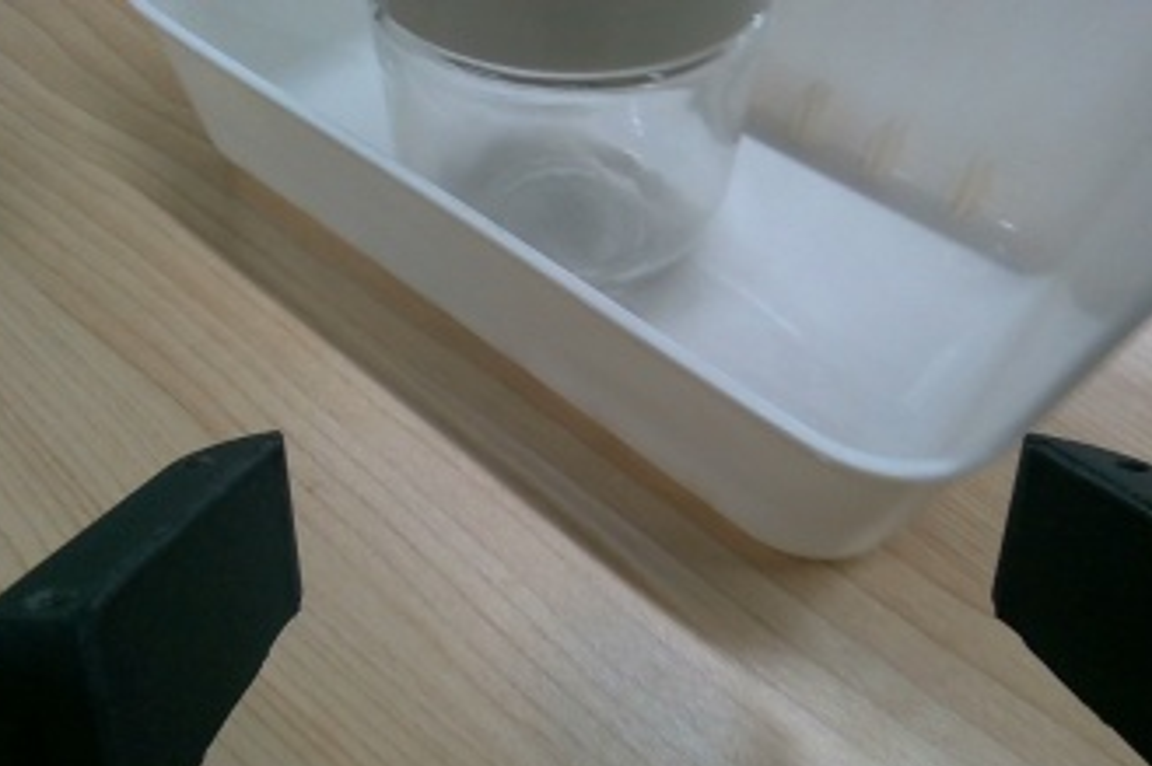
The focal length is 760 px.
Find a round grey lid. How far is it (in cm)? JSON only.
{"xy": [537, 36], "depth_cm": 12.6}
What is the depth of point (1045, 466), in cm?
8.4
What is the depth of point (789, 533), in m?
0.142
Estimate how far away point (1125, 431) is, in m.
0.179
